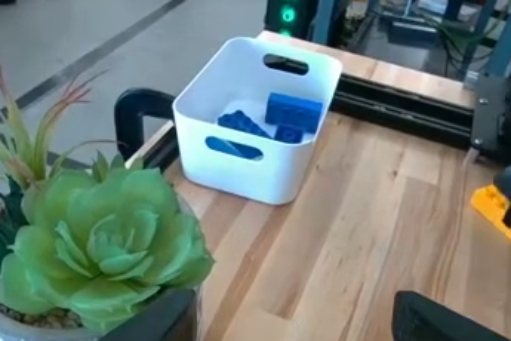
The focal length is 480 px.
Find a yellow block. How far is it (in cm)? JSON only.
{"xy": [495, 212], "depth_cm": 49.7}
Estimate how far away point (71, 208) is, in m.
0.233
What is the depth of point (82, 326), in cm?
22.9
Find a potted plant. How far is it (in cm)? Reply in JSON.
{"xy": [83, 240], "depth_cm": 22.9}
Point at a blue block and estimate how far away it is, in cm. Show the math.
Position in the image: (291, 110)
Endpoints: (267, 107), (321, 119)
Span in pixels = sqrt((321 - 267)^2 + (119 - 107)^2) = 55 px
Actual span ≈ 6.5 cm
Depth = focal length * actual span / span in pixels = 480 * 6.5 / 55 = 56.7 cm
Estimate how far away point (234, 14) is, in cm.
308.5
